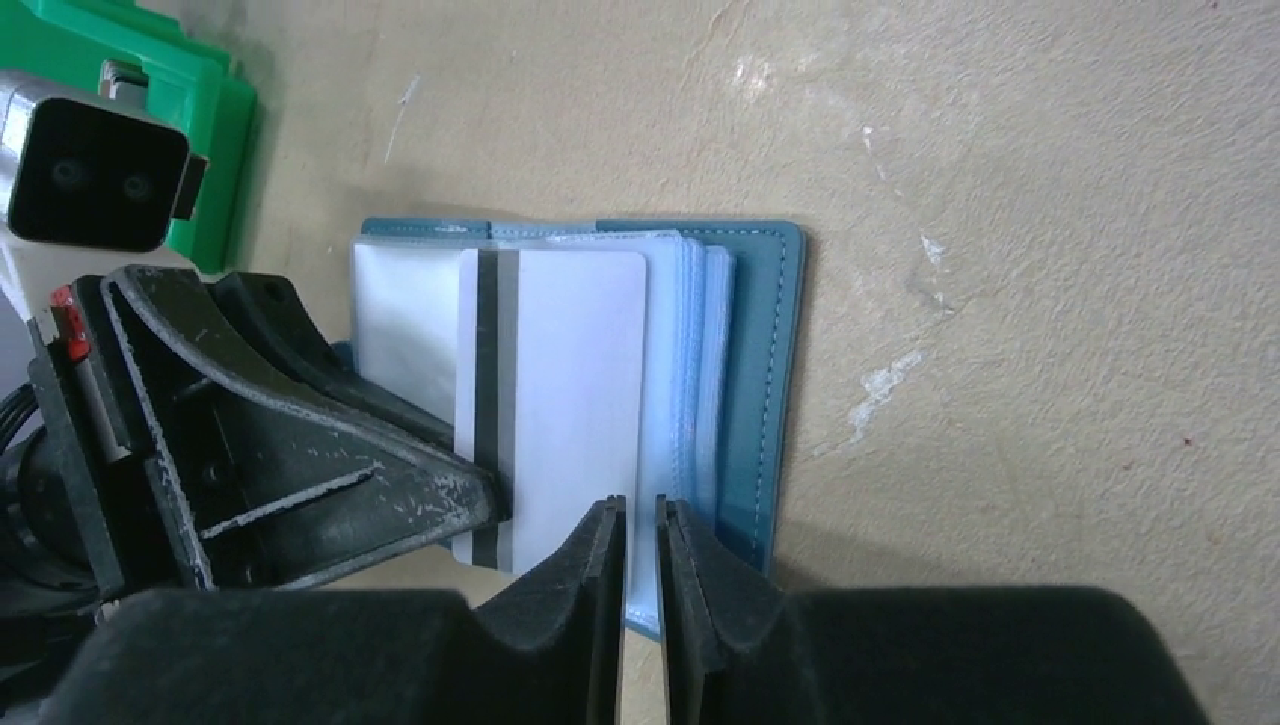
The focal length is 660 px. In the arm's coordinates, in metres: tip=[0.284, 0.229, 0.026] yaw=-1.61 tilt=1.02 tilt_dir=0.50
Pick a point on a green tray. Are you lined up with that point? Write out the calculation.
Green tray: at (64, 53)
Spot straight below the gripper: (665, 483)
Gap right in the image ≈ -0.389 m
Gap up in the image ≈ 0.208 m
Image right, in the arm's axes = (cos(yaw), sin(yaw)) = (cos(-1.61), sin(-1.61)) = (-0.039, -0.999)
Image up, in the arm's axes = (-sin(yaw), cos(yaw)) = (0.999, -0.039)
Move = gap right × image right + gap up × image up = -0.389 × (-0.039, -0.999) + 0.208 × (0.999, -0.039) = (0.223, 0.380) m
New position = tip + move = (0.284, 0.229) + (0.223, 0.380) = (0.507, 0.609) m
Length of the move = √(0.223² + 0.380²) = 0.441 m
Lined up (within 0.02 m)? 0.441 ≥ 0.02, so no
